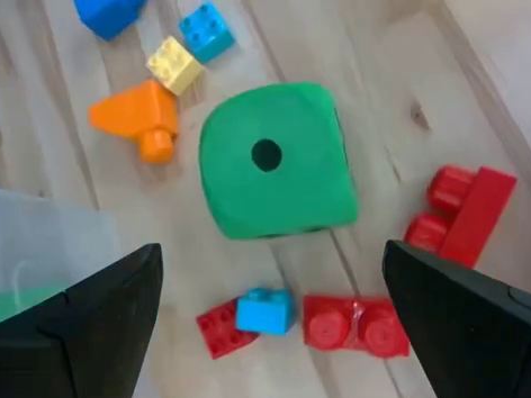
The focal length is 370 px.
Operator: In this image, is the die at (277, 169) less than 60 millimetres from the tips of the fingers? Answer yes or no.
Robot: no
